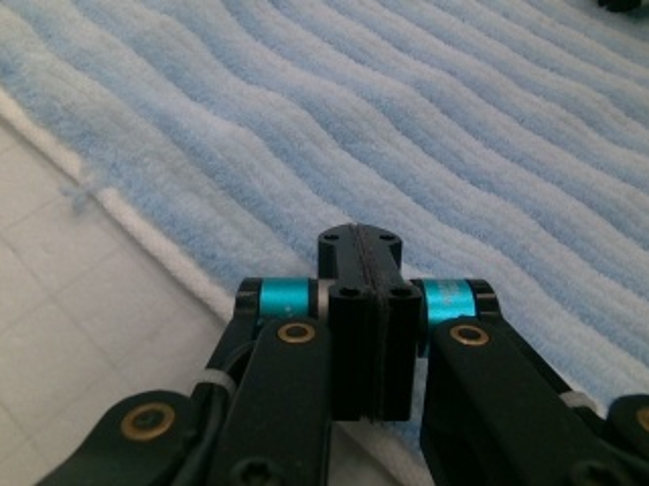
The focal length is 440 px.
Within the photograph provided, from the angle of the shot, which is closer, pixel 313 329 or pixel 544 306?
pixel 313 329

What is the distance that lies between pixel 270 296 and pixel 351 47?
0.123 metres

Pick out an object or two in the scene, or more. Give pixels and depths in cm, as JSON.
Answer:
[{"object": "towel", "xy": [491, 152], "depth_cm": 15.0}]

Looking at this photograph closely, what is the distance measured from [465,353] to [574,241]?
89 mm

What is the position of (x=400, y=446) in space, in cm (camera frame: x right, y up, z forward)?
(1.5, -4.1, 8.8)

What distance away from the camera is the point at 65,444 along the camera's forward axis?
3.46 inches

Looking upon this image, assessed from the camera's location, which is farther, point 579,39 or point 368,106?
point 579,39

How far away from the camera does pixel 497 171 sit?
5.74 inches

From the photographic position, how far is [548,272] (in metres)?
0.128

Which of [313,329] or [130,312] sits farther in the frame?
[130,312]

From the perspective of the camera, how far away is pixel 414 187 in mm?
137

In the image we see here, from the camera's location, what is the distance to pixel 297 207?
12.6 centimetres

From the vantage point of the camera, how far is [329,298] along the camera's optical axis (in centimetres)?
7.7

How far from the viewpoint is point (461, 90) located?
16.4 cm

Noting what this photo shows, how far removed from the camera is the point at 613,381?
0.114 metres

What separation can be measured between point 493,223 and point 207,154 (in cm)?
8.9

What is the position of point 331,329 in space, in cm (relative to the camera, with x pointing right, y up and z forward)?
(0.1, -1.5, 7.7)

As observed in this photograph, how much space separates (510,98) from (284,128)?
8.8 centimetres
